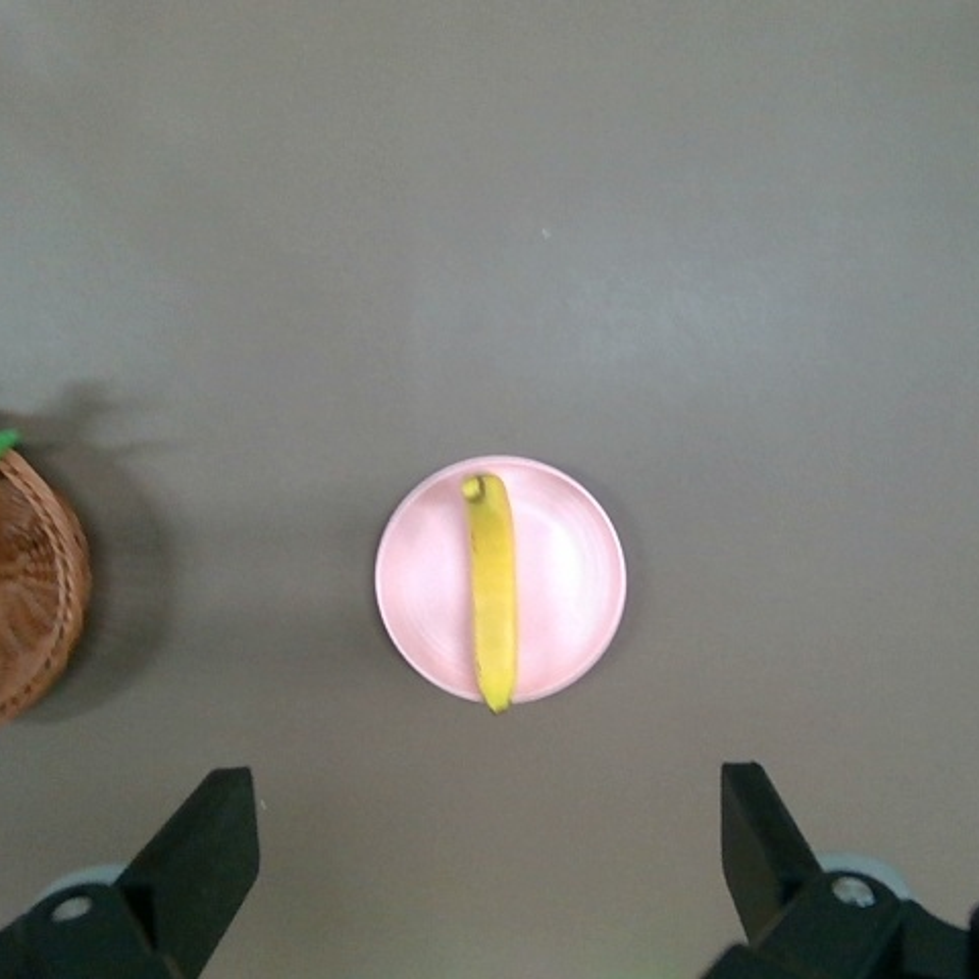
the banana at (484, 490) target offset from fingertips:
Left 28 millimeters, up 11 millimeters and forward 434 millimeters
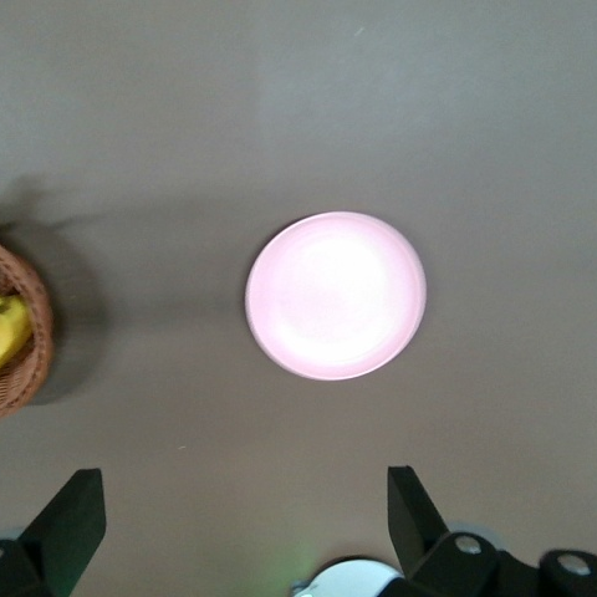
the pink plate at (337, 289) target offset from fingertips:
Right 83 millimeters, up 27 millimeters and forward 393 millimeters
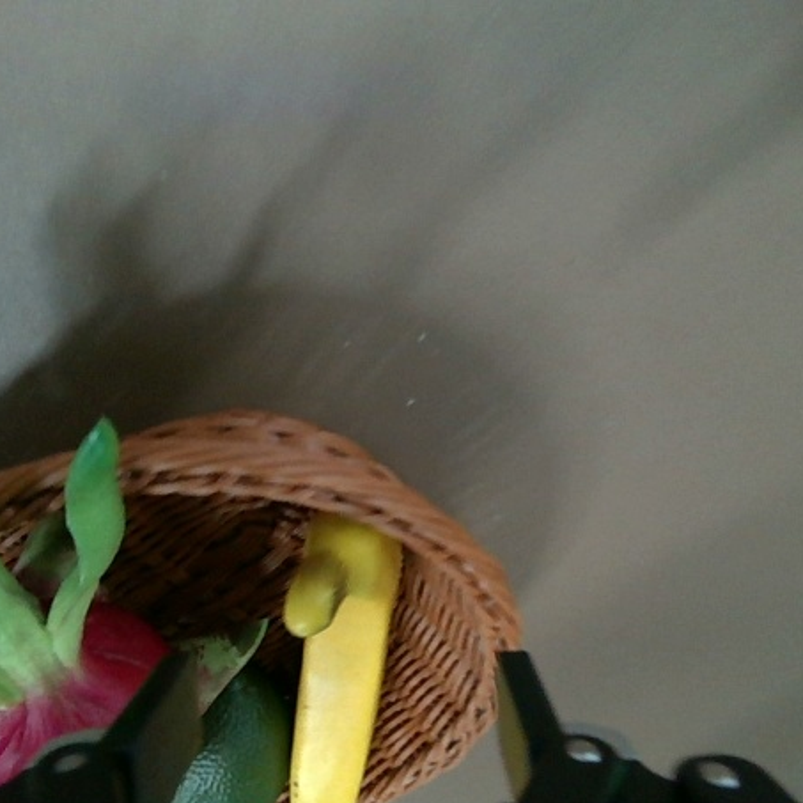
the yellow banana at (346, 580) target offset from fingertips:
Left 4 millimeters, up 1 millimeter and forward 66 millimeters
